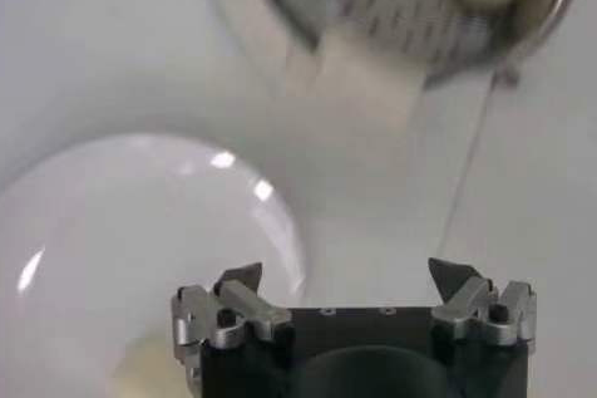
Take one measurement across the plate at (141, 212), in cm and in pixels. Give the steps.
Real size ≈ 19.7 cm
Edge pixels: (59, 153), (146, 334)
Size in the image = √((146 - 59)² + (334 - 153)²) = 201 px
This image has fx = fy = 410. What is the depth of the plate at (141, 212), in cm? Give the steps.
Distance = focal length · real size / size in the image = 410 · 19.7 / 201 = 40.2 cm
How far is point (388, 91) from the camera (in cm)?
29.6
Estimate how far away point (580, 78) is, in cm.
64.8
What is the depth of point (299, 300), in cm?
46.4
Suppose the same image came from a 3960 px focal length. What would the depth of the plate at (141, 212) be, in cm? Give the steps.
Distance = focal length · real size / size in the image = 3960 · 19.7 / 201 = 388.1 cm
